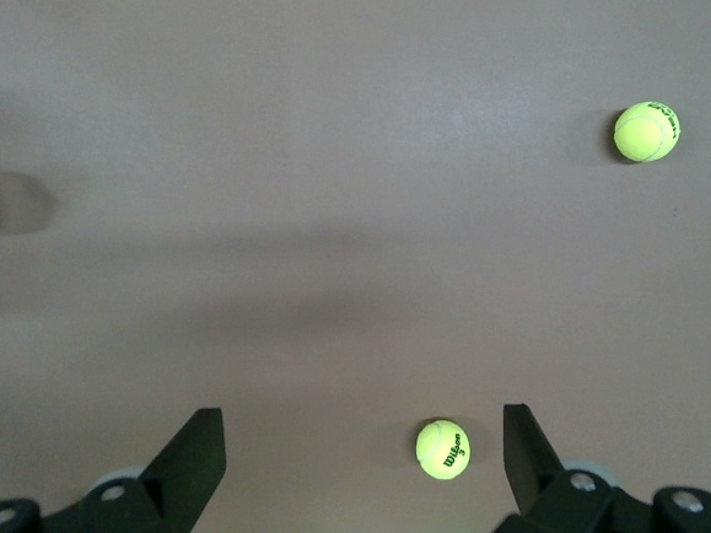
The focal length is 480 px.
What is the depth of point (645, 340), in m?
0.608
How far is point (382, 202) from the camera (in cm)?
58.0
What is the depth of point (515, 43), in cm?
55.0
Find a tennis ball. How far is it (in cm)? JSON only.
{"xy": [647, 127], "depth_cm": 51.7}
